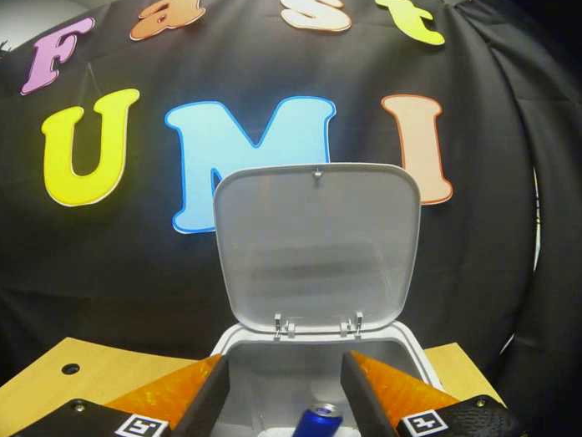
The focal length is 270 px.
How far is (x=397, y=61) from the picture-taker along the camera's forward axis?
501 mm

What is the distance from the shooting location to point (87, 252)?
18.47 inches

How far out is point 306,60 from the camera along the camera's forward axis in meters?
0.490

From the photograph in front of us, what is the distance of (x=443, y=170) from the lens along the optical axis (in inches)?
20.89

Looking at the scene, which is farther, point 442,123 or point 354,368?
point 442,123

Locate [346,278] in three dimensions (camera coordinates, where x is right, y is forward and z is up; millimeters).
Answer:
(55, 248, -66)

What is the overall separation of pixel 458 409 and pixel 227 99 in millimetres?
585

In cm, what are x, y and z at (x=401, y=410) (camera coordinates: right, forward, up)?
(4.5, 7.1, -8.3)

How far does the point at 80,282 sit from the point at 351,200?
0.642 metres

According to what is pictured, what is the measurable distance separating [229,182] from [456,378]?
61.4 centimetres

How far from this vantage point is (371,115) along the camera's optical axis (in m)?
0.507

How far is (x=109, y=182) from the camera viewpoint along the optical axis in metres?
0.453

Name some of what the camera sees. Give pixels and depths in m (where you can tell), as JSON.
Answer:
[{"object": "pop can", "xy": [315, 426]}, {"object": "bin", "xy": [411, 358], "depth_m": 0.203}]

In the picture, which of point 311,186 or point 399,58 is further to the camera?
point 399,58

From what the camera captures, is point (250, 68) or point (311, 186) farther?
point (250, 68)

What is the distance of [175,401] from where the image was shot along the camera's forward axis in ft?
0.260

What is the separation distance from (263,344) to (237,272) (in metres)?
0.094

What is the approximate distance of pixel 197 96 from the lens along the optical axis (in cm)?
47.5
